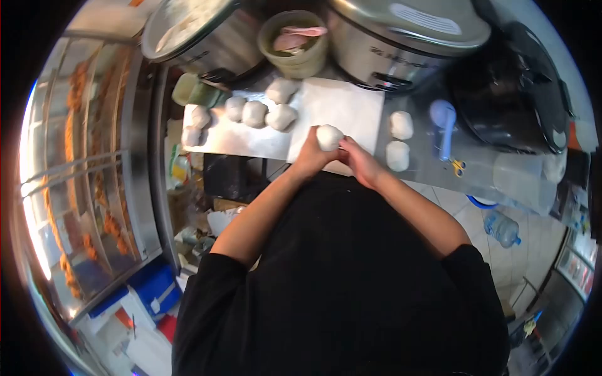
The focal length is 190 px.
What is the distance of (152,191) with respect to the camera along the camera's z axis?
0.713 meters

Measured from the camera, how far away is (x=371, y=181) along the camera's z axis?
0.400 m

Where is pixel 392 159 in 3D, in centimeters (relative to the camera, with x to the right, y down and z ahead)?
(24.0, -10.5, 52.5)

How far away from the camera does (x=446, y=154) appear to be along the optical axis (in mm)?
504

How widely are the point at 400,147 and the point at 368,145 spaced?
9.8 centimetres

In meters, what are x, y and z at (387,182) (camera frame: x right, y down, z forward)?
(0.160, -0.028, 0.381)

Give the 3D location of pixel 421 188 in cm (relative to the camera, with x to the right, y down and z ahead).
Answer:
(91.3, -5.5, 140.2)

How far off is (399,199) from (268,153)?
1.432ft

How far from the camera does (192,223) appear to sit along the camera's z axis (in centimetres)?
143.4

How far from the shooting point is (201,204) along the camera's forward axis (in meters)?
1.501

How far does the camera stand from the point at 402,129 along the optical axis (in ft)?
1.576

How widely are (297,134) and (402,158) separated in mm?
331

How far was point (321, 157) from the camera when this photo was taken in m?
0.424

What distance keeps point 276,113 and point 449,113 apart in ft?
1.812

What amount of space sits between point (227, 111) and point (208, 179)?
0.697 meters

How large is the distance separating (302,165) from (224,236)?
0.730 feet

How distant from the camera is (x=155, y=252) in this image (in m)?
0.771

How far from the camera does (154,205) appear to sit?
28.92 inches
